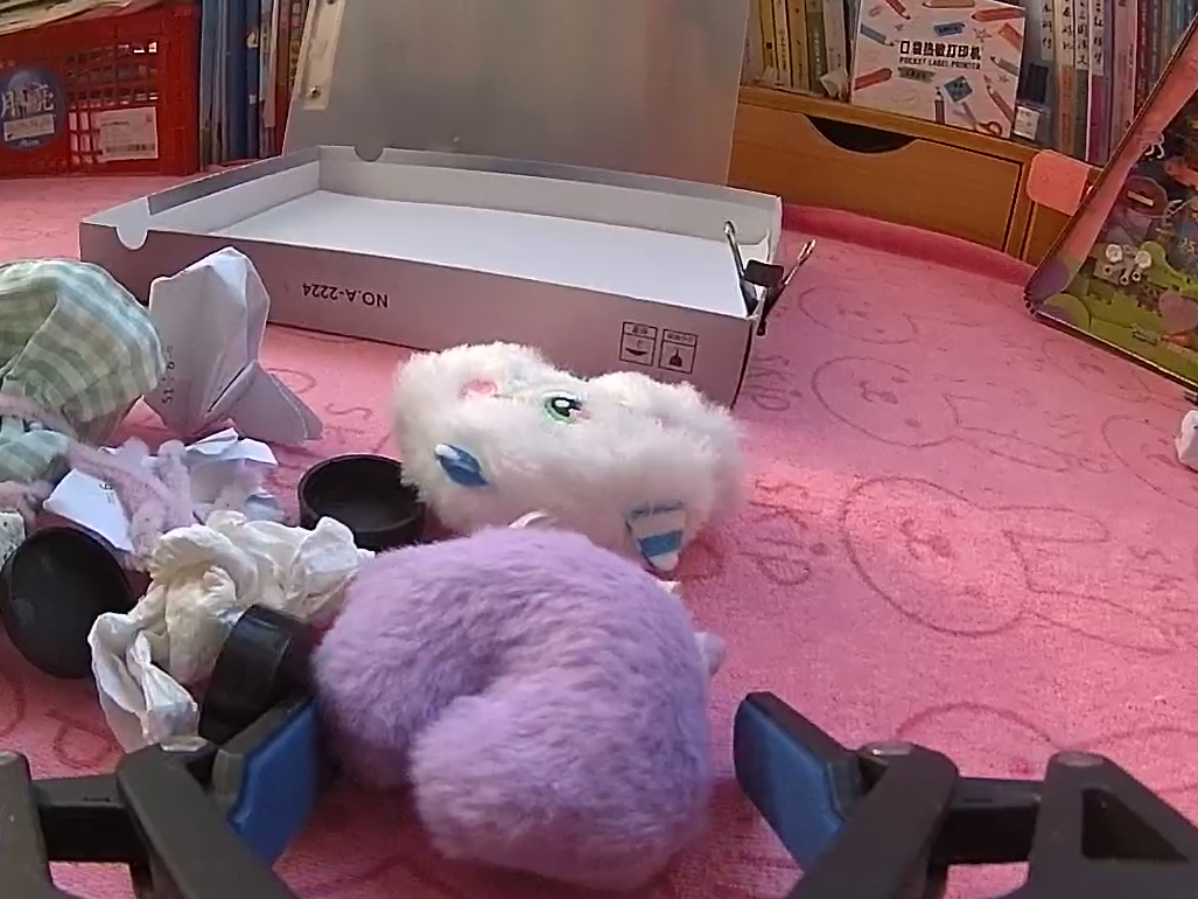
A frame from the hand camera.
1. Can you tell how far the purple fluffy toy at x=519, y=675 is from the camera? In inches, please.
The estimated depth of the purple fluffy toy at x=519, y=675 from the camera is 5.5 inches.
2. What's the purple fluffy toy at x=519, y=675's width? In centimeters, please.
The real-world width of the purple fluffy toy at x=519, y=675 is close to 6.9 centimeters.
